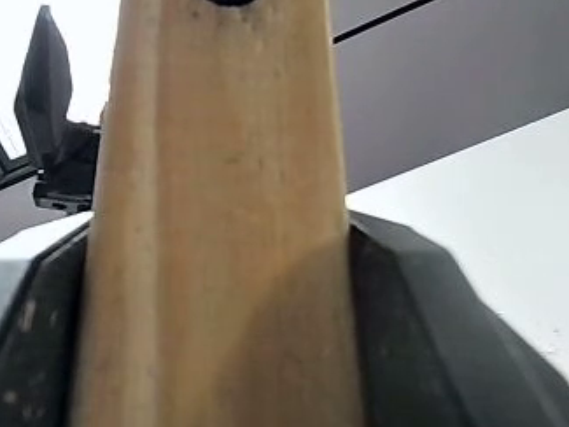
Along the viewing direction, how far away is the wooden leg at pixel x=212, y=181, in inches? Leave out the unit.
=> 3.4
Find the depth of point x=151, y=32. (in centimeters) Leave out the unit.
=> 9.1
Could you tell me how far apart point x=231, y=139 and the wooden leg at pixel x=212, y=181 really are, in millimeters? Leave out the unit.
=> 8
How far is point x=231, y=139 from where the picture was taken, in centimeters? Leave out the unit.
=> 8.9
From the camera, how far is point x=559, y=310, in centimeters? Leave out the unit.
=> 52.4
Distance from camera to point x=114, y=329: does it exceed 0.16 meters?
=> No.
